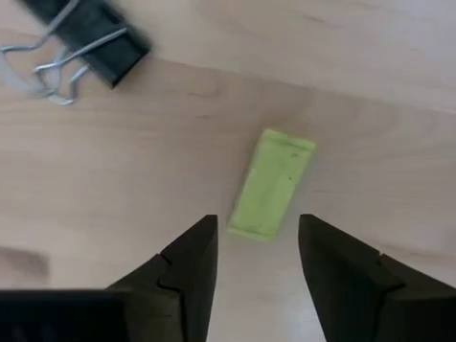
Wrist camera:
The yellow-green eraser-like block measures 2.0 cm across.
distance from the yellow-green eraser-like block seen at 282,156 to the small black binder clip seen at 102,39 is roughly 7.4 cm
